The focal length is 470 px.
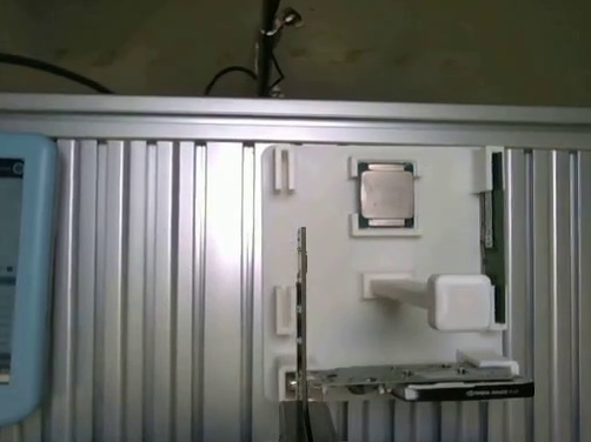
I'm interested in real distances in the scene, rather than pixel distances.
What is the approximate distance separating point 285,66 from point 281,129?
973 mm

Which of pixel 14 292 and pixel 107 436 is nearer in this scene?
pixel 14 292

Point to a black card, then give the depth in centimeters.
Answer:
(447, 387), 30.5 centimeters

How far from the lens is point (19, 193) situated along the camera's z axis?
12.97 inches

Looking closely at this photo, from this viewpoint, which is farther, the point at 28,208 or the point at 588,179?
the point at 588,179

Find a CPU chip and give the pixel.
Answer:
[386, 193]

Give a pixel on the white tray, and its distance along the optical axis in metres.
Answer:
(330, 307), 0.375 metres

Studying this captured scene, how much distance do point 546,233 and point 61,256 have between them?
0.41 metres

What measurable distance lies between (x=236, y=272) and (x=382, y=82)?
3.507ft

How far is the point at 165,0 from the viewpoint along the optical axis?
1286 mm

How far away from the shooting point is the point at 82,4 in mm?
1263

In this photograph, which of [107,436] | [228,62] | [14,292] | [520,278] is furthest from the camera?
[228,62]

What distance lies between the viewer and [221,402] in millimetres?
363

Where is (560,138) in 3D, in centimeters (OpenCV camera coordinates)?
(23.0, -7.2, 41.5)

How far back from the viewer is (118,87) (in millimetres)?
1245

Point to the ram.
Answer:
[300, 307]

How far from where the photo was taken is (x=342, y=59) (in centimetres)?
131.3

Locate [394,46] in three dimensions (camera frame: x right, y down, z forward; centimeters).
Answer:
(27.7, -48.9, 133.2)

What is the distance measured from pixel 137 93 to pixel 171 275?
3.342 ft

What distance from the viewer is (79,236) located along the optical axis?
1.194 ft

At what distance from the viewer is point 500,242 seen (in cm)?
36.9
